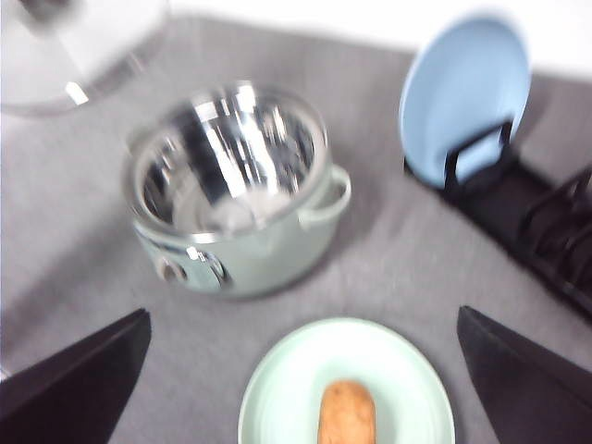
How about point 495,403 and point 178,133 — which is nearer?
point 495,403

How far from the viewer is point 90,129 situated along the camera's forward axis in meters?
0.779

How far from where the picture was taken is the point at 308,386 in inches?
17.02

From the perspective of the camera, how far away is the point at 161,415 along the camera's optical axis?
44.3 centimetres

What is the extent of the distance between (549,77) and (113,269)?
2.378 ft

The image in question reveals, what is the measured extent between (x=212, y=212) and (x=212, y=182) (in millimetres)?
41

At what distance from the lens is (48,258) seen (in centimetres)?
60.2

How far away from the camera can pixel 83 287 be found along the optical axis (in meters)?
0.561

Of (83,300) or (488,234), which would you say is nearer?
(488,234)

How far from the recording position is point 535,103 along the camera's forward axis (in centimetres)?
64.4

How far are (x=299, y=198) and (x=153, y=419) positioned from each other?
0.914ft

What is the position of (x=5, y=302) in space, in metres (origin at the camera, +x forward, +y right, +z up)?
(0.567, -0.404, -0.110)

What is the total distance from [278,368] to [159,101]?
58.5cm

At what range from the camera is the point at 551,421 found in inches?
3.05

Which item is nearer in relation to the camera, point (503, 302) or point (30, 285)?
point (503, 302)

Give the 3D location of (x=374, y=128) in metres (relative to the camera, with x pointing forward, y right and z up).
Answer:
(0.669, 0.112, 0.148)

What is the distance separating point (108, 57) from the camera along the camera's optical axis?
35.5 cm
